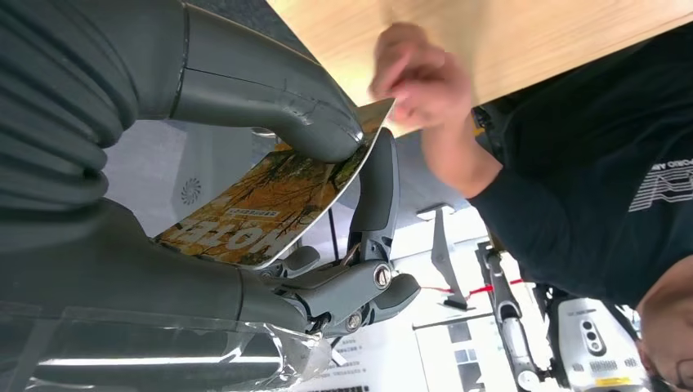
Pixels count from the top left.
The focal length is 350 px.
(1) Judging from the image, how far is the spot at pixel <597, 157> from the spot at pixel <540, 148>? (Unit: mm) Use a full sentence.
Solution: Taking depth into account, the spot at pixel <597, 157> and the spot at pixel <540, 148> are 98 mm apart.
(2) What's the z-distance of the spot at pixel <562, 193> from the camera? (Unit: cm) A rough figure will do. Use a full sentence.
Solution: The spot at pixel <562, 193> lies at roughly 62 cm from the camera.
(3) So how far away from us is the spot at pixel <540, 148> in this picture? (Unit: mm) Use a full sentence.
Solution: In this image, the depth of the spot at pixel <540, 148> is roughly 676 mm.
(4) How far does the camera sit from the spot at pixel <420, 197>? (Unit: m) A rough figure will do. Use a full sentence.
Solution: The range from the camera to the spot at pixel <420, 197> is 3.40 m.
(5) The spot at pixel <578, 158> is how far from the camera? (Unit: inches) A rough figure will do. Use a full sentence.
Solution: The spot at pixel <578, 158> sits 24 in from the camera.
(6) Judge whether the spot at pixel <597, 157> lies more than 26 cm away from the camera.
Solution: Yes.
